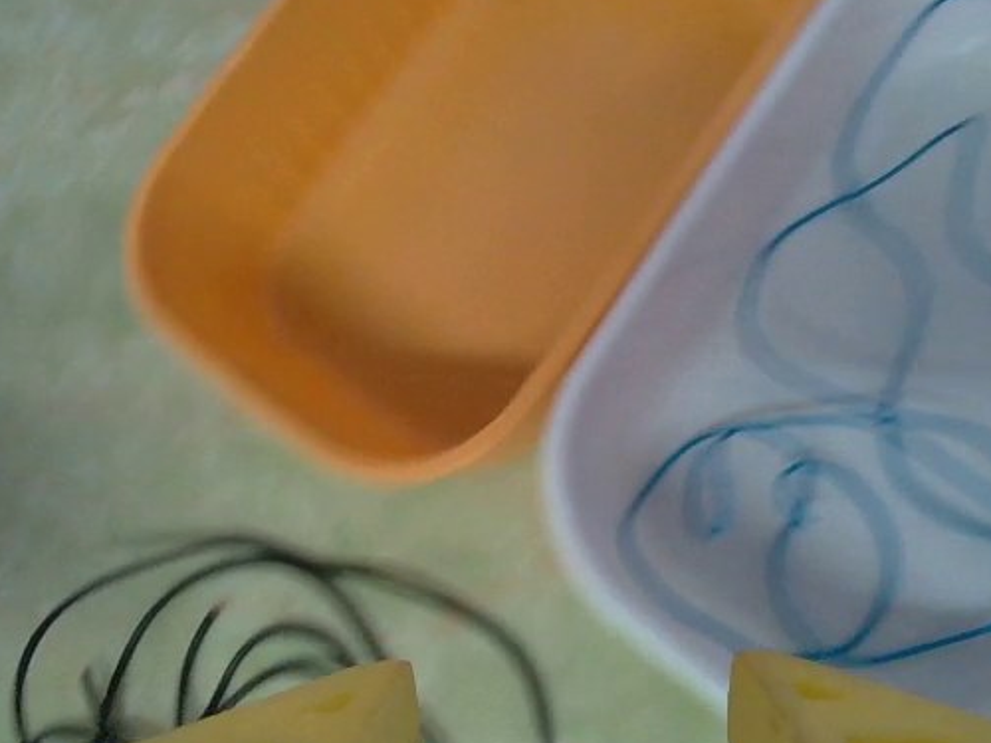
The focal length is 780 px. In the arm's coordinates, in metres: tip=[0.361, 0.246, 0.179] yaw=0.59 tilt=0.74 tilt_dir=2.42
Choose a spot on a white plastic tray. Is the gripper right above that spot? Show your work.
White plastic tray: pixel (942, 369)
Where the gripper would land: (670, 650)
Offset right in the picture ≈ 0.085 m
Offset up in the picture ≈ 0.082 m
Picture right, in the arm's axes = (cos(yaw), sin(yaw)) = (cos(0.59), sin(0.59)) = (0.831, 0.556)
Picture up, in the arm's axes = (-sin(yaw), cos(yaw)) = (-0.556, 0.831)
Move = offset right · picture right + offset up · picture up = 0.085 · (0.831, 0.556) + 0.082 · (-0.556, 0.831) = (0.025, 0.115) m
Target = tip + move = (0.361, 0.246) + (0.025, 0.115) = (0.386, 0.361) m
Length of the move = √(0.025² + 0.115²) = 0.118 m
Lined up (within 0.02 m)? 0.118 ≥ 0.02, so no
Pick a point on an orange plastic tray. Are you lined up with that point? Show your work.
Orange plastic tray: pixel (387, 230)
Where the gripper would land: (670, 650)
Offset right in the picture ≈ -0.108 m
Offset up in the picture ≈ 0.157 m
Picture right, in the arm's axes = (cos(yaw), sin(yaw)) = (cos(0.59), sin(0.59)) = (0.831, 0.556)
Picture up, in the arm's axes = (-sin(yaw), cos(yaw)) = (-0.556, 0.831)
Move = offset right · picture right + offset up · picture up = -0.108 · (0.831, 0.556) + 0.157 · (-0.556, 0.831) = (-0.177, 0.070) m
Target = tip + move = (0.361, 0.246) + (-0.177, 0.070) = (0.184, 0.316) m
Length of the move = √((-0.177)² + 0.070²) = 0.190 m
Lined up (within 0.02 m)? 0.190 ≥ 0.02, so no
